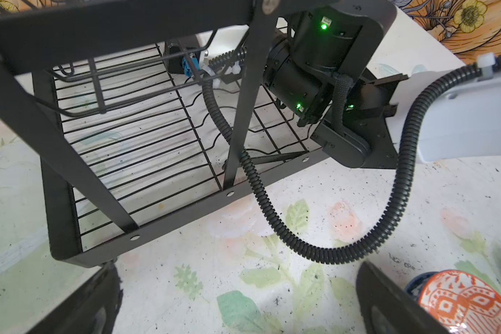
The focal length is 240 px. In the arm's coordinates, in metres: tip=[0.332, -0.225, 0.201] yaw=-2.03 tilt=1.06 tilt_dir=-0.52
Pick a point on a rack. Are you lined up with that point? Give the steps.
Rack: at (90, 22)
Spot straight below the gripper: (217, 300)
Gap right in the image ≈ -0.052 m
Gap up in the image ≈ 0.060 m
Image right, in the arm's axes = (cos(yaw), sin(yaw)) = (cos(-2.03), sin(-2.03)) = (-0.443, -0.896)
Image up, in the arm's axes = (-sin(yaw), cos(yaw)) = (0.896, -0.443)
Move = gap right × image right + gap up × image up = -0.052 × (-0.443, -0.896) + 0.060 × (0.896, -0.443) = (0.077, 0.020) m
Target = tip + move = (0.332, -0.225) + (0.077, 0.020) = (0.409, -0.205) m
Length of the move = √(0.077² + 0.020²) = 0.080 m
Lined up (within 0.02 m)? 0.080 ≥ 0.02, so no
